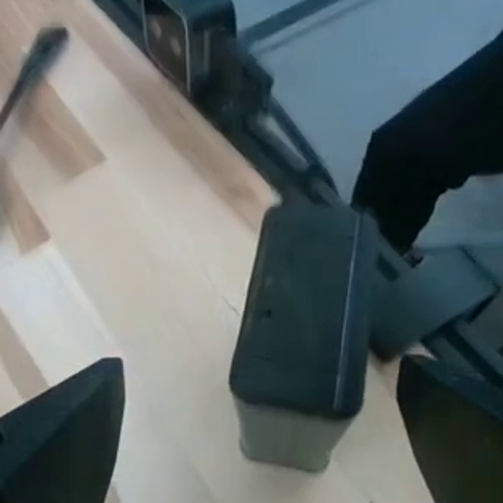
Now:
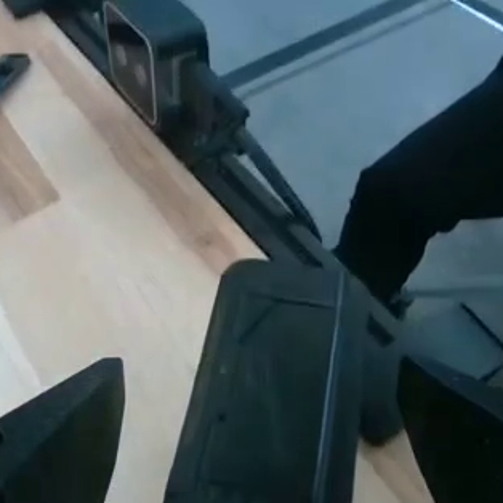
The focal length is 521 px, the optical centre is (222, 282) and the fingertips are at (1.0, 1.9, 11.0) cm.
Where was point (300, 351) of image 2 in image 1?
[326, 270]
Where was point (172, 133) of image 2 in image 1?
[202, 97]
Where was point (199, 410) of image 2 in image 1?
[252, 310]
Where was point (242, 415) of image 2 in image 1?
[284, 312]
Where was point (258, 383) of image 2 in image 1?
[294, 292]
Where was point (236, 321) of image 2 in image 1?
[277, 246]
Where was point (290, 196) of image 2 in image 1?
[309, 151]
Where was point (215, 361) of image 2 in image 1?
[263, 274]
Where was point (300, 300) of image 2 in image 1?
[325, 234]
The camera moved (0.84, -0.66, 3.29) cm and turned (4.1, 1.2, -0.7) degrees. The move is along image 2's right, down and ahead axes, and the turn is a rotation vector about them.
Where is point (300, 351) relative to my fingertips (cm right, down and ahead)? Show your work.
In image 1: (326, 270)
Lens distortion: small
With the camera's turn undone = (326, 270) rotated by (-4.1, -1.2, 0.7) degrees = (315, 308)
Shift in y = 308 - 351 = -43 px
Pixels from centre = 308 - 282 = 26 px
Depth = (focal length * move down - pixels from centre * move ahead) / shift = (521 * (-0.66) - 26 * 3.29) / (-43) = (-343.86 - 85.54) / (-43) = -429.4 / (-43) = 10.0 cm
Right of the camera = (x - centre x) * depth / focal length = (300 - 222) * 10.0 / 521 = 1.5 cm
Down from the camera = (y - centre y) * depth / focal length = (351 - 282) * 10.0 / 521 = 1.3 cm
Offset = (right, down, depth) - fingertips = (1.5, 1.3, 10.0) - (1.0, 1.9, 11.0) = (0.5, -0.6, -1.0) cm
Between the fingers? yes
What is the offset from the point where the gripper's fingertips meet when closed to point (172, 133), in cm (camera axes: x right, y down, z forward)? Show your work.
In image 1: (202, 97)
Lens distortion: small
With the camera's turn undone = (202, 97) rotated by (-4.1, -1.2, 0.7) degrees = (194, 138)
Shift in x = 194 - 172 = 22 px
Pixels from centre = 194 - 222 = -28 px
Depth = (focal length * move right - pixels from centre * move ahead) / shift = (521 * 0.84 - (-28) * 3.29) / 22 = (437.64 - (-92.12)) / 22 = 529.76 / 22 = 24.1 cm
Right of the camera = (x - centre x) * depth / focal length = (172 - 222) * 24.1 / 521 = -2.3 cm
Down from the camera = (y - centre y) * depth / focal length = (133 - 282) * 24.1 / 521 = -6.9 cm
Offset = (right, down, depth) - fingertips = (-2.3, -6.9, 24.1) - (1.0, 1.9, 11.0) = (-3.3, -8.8, 13.1) cm
Between the fingers? no
